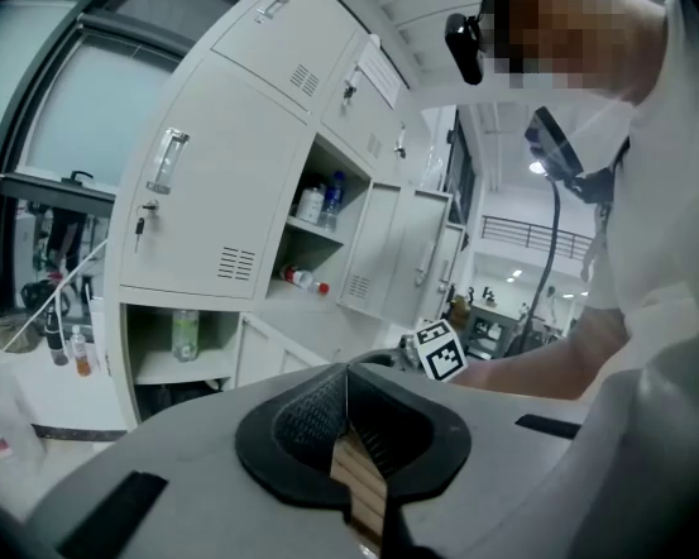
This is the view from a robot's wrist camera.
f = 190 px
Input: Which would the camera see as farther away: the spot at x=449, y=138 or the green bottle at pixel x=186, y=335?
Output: The spot at x=449, y=138.
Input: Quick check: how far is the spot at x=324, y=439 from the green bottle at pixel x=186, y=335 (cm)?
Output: 52.0 centimeters.
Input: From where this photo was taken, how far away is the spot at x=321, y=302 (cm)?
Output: 56.5 centimeters.
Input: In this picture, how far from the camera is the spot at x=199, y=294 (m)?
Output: 0.310 meters.
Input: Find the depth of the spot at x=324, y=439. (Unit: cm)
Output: 8.1 centimeters.
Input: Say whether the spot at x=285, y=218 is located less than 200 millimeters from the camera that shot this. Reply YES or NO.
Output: NO.
